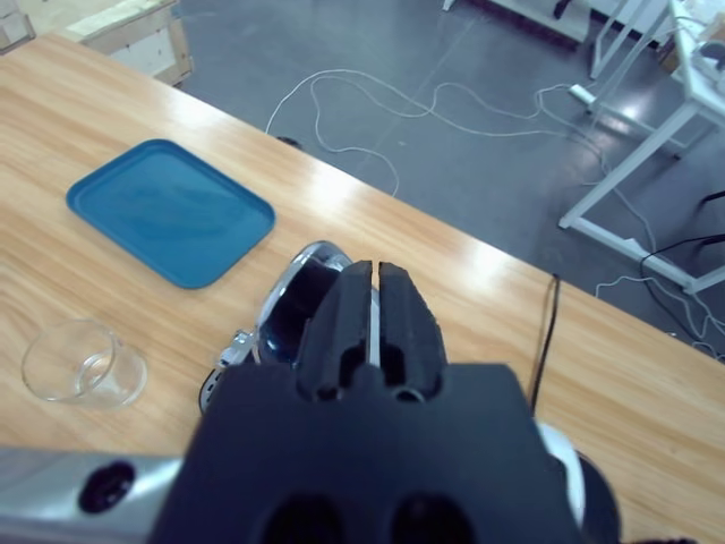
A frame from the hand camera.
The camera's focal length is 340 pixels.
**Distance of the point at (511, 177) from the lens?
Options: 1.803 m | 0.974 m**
1.803 m

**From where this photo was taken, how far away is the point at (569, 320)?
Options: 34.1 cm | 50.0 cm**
50.0 cm

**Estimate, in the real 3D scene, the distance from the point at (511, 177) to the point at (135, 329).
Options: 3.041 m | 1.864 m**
1.864 m

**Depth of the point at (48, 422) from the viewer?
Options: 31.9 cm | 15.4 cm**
31.9 cm

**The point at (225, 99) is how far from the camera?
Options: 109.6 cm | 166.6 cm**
166.6 cm

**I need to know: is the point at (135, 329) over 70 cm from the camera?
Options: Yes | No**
No

